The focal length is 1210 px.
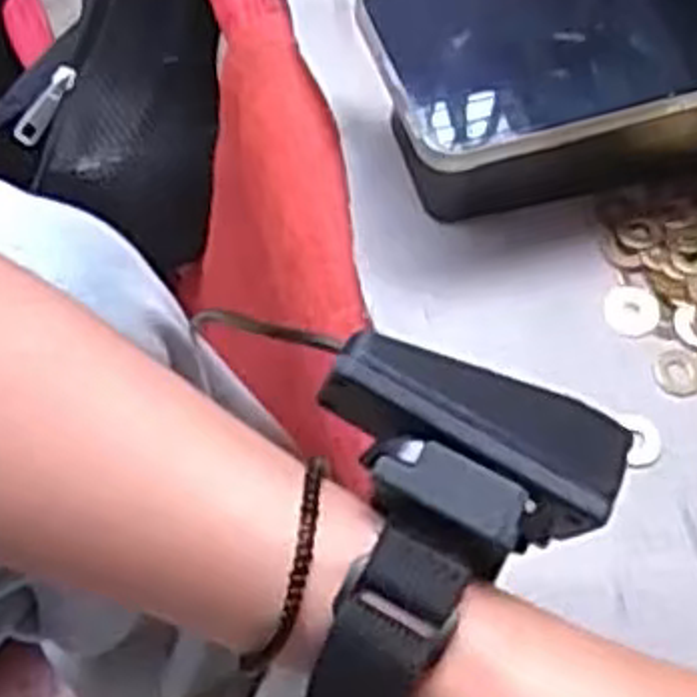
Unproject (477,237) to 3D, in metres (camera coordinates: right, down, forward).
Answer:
(0.047, -0.041, 0.440)

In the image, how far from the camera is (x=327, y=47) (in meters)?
0.457

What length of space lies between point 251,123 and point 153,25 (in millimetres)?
185

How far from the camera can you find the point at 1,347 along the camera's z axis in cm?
27.6

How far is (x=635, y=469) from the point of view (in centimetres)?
40.6

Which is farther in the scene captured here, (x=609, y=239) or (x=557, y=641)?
(x=609, y=239)

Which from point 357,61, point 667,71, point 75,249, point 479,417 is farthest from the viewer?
point 357,61

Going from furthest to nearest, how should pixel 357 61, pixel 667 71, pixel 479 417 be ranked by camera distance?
pixel 357 61 > pixel 667 71 > pixel 479 417

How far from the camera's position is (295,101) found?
453mm

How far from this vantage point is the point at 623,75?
15.95 inches

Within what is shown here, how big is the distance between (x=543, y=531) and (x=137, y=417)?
0.097 m

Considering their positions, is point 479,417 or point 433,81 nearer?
point 479,417

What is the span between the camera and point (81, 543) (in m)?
0.279

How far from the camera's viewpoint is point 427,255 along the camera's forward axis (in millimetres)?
431

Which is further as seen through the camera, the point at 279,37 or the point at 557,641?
the point at 279,37

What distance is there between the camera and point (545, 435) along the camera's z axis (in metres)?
0.282

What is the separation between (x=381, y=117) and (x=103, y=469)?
217mm

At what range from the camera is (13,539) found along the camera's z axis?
0.282 metres

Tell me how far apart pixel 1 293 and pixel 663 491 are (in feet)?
0.751

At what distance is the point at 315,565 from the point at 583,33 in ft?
0.755

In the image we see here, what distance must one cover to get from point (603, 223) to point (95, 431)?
0.775ft

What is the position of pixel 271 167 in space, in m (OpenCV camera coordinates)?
(-0.029, -0.069, 0.456)

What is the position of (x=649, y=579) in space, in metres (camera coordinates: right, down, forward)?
(0.093, 0.071, 0.388)
